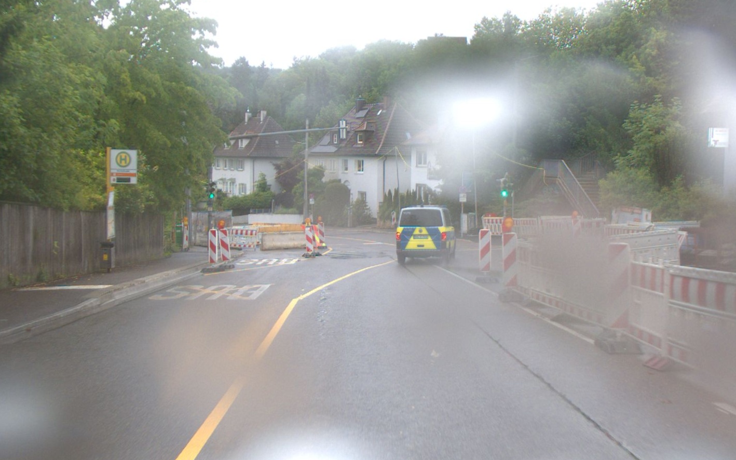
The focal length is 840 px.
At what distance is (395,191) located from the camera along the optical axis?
66.8 m

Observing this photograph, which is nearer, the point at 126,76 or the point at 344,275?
the point at 344,275

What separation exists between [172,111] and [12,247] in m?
11.9

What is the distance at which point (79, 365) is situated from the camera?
30.5 feet

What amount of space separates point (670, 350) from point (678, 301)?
555 millimetres

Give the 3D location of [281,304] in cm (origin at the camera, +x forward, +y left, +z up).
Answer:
(1567, 161, -132)

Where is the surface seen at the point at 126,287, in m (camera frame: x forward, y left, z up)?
(17.77, 5.08, -1.16)

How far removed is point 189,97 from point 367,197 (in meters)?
50.0

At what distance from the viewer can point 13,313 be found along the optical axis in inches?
535

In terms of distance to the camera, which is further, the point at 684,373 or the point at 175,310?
the point at 175,310

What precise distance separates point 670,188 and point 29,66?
78.4 ft

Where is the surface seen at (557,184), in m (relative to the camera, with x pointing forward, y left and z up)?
(47.35, -10.79, 2.50)

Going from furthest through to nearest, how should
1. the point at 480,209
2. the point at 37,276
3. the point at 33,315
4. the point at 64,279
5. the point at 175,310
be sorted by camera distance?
the point at 480,209
the point at 64,279
the point at 37,276
the point at 175,310
the point at 33,315

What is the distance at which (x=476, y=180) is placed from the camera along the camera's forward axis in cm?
5066

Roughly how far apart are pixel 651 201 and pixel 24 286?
942 inches

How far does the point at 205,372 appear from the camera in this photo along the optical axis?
8.77m

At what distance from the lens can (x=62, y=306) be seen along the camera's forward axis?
48.6 feet

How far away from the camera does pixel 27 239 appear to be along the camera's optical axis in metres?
18.5

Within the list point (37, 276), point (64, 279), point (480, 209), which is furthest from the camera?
point (480, 209)

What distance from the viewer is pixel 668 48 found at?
141 feet

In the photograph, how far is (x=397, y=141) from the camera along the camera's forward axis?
255ft

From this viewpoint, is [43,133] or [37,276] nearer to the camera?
[43,133]

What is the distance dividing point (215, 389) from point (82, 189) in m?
14.7
